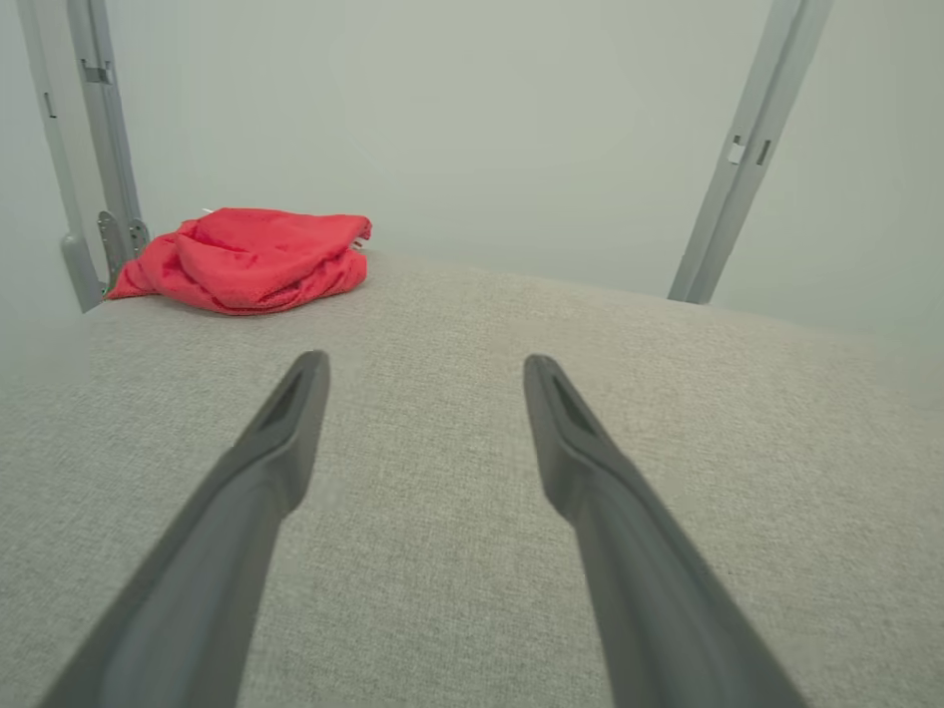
- How long is the red cotton garment at 246,260, measured along its longest visible side? No need to be exact.
- 19 centimeters, roughly.
- From this vantage point, how far off is the red cotton garment at 246,260? No need to be exact.
- Approximately 39 centimeters.
